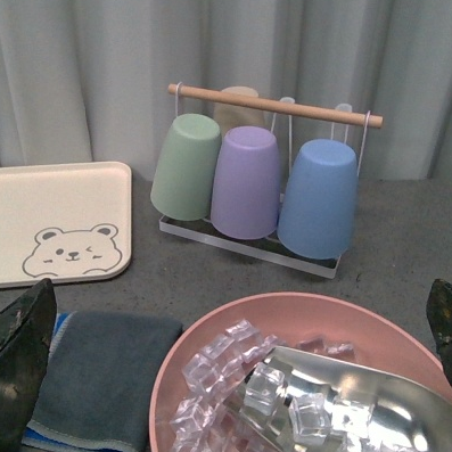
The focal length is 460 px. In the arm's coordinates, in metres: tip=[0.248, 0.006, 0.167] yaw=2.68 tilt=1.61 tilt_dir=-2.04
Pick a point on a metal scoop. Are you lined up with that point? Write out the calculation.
Metal scoop: pixel (403, 405)
Going straight down, the gripper lands: below the image
Gap right in the image ≈ 0.117 m
Gap up in the image ≈ 0.108 m
Image right, in the arm's axes = (cos(yaw), sin(yaw)) = (cos(2.68), sin(2.68)) = (-0.895, 0.445)
Image up, in the arm's axes = (-sin(yaw), cos(yaw)) = (-0.445, -0.895)
Move = gap right × image right + gap up × image up = 0.117 × (-0.895, 0.445) + 0.108 × (-0.445, -0.895) = (-0.153, -0.045) m
Goal = tip + move = (0.248, 0.006) + (-0.153, -0.045) = (0.095, -0.039) m
Length of the move = √((-0.153)² + (-0.045)²) = 0.159 m
Lined up (within 0.02 m)? 0.159 ≥ 0.02, so no
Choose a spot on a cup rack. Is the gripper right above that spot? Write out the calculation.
Cup rack: pixel (266, 248)
Going straight down, the gripper lands: below the image
Gap right in the image ≈ 0.070 m
Gap up in the image ≈ 0.364 m
Image right, in the arm's axes = (cos(yaw), sin(yaw)) = (cos(2.68), sin(2.68)) = (-0.895, 0.445)
Image up, in the arm's axes = (-sin(yaw), cos(yaw)) = (-0.445, -0.895)
Move = gap right × image right + gap up × image up = 0.070 × (-0.895, 0.445) + 0.364 × (-0.445, -0.895) = (-0.225, -0.295) m
Goal = tip + move = (0.248, 0.006) + (-0.225, -0.295) = (0.023, -0.289) m
Length of the move = √((-0.225)² + (-0.295)²) = 0.371 m
Lined up (within 0.02 m)? 0.371 ≥ 0.02, so no
